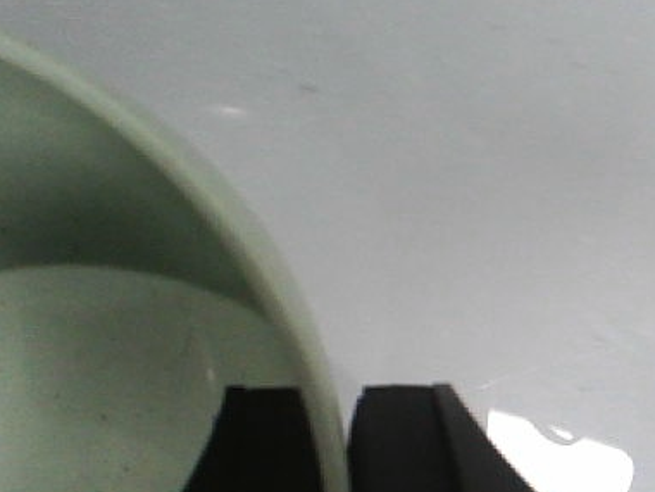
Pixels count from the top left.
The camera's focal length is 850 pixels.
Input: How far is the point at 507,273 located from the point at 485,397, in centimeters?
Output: 3.1 centimeters
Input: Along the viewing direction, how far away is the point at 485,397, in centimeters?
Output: 20.7 centimeters
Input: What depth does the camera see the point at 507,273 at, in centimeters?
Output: 20.4 centimeters
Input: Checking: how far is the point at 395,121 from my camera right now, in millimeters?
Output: 202 millimeters
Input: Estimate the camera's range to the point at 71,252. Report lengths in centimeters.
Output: 16.9 centimeters
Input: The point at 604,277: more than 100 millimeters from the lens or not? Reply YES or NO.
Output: YES
